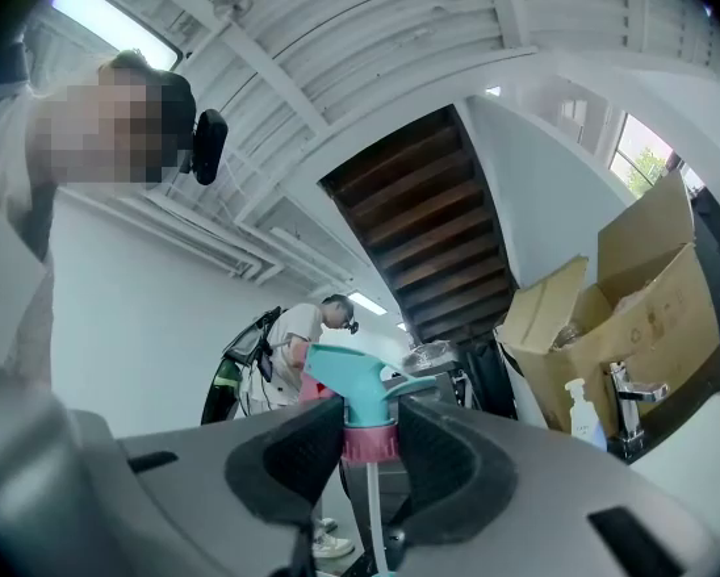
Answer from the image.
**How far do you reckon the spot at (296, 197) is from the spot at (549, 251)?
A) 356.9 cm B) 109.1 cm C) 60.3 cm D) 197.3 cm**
D

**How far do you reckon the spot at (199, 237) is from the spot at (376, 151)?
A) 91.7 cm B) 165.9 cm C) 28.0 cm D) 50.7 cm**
B

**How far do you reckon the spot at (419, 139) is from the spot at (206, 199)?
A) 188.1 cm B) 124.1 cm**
A

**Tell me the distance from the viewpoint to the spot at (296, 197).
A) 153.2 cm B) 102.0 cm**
A

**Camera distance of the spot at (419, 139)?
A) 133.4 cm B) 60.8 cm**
A

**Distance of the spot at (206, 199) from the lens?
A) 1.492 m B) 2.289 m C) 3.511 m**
A

